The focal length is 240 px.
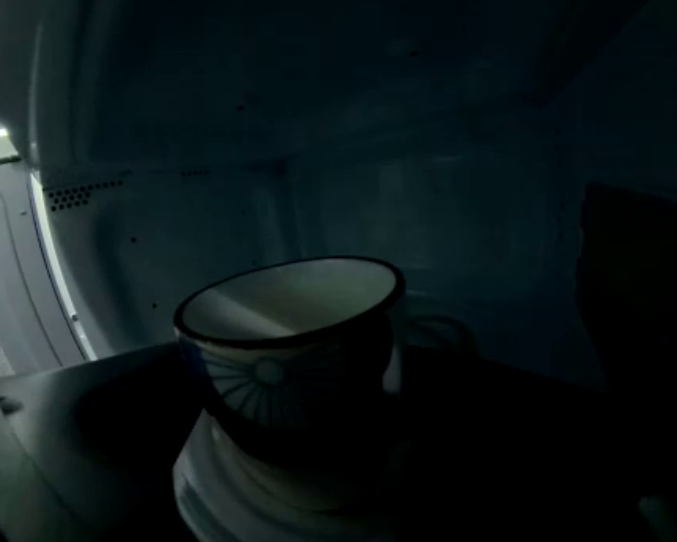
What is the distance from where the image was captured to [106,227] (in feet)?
0.510

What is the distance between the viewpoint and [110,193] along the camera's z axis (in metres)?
0.153

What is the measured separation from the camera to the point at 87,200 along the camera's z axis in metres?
0.136

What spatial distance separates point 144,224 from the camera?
18.6cm
